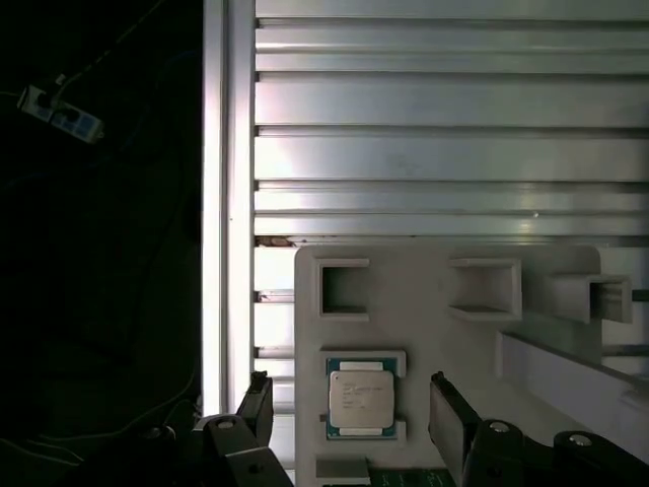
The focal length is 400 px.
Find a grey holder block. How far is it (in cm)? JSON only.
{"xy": [488, 291], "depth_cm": 27.9}
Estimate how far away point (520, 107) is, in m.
0.289
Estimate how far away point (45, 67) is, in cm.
110.1
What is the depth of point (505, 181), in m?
0.289
